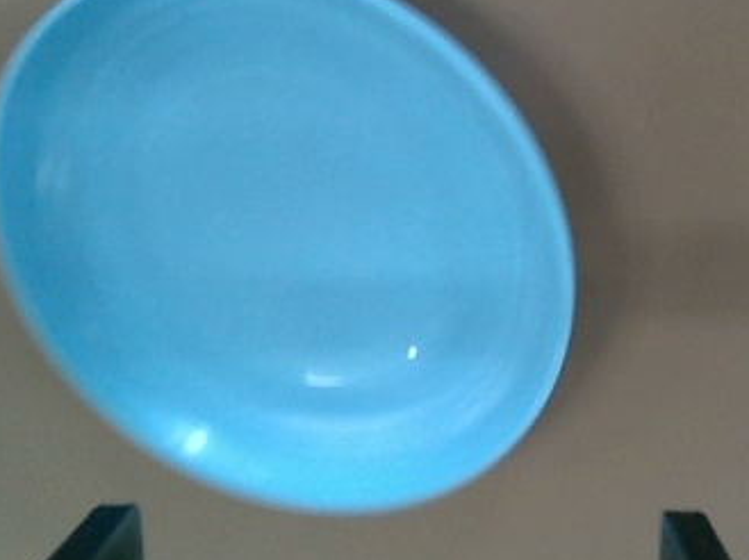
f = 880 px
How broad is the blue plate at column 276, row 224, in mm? 202
